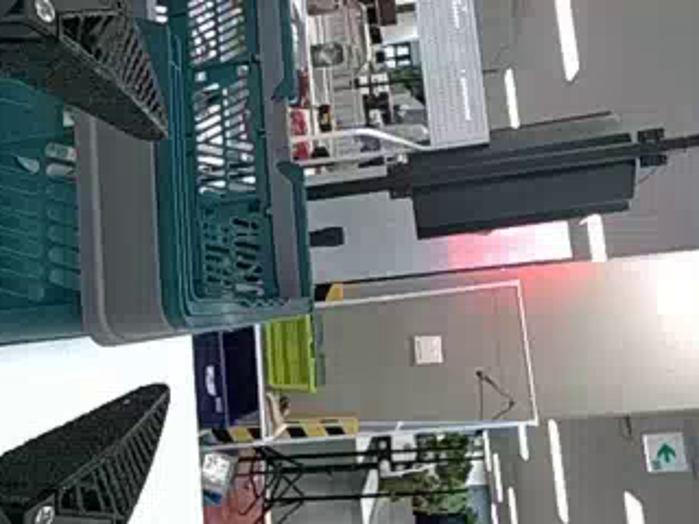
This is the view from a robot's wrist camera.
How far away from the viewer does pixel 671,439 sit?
Close to 282.7 cm.
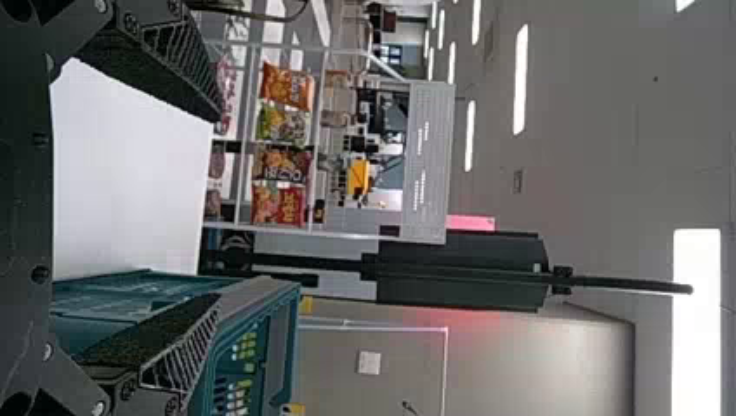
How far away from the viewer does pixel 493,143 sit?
Close to 516.7 cm.
